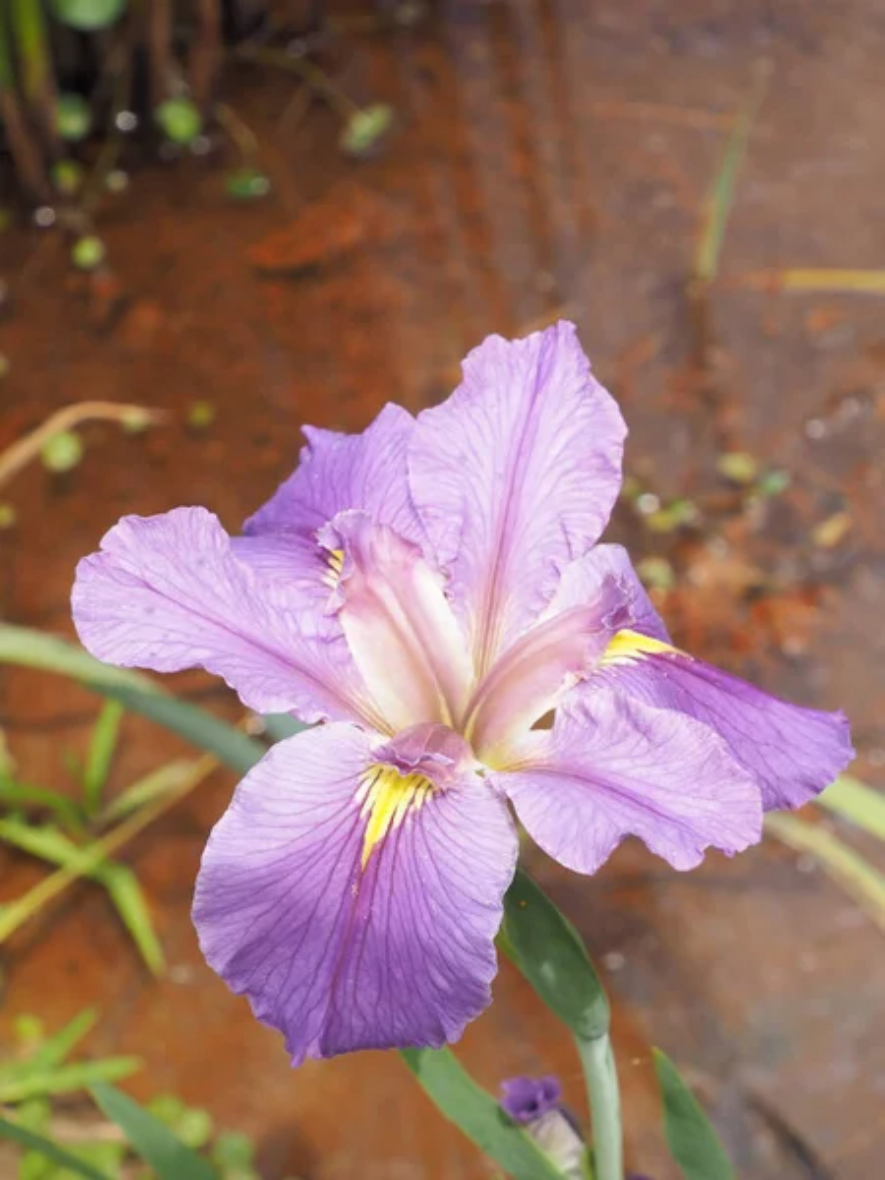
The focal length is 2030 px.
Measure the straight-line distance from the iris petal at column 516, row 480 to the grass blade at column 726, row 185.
around 0.277 m
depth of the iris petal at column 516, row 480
around 0.287 m
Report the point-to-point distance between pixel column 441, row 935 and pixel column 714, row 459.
around 0.321 m
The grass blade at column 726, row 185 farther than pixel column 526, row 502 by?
around 0.252 m
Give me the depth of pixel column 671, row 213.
around 0.620 m
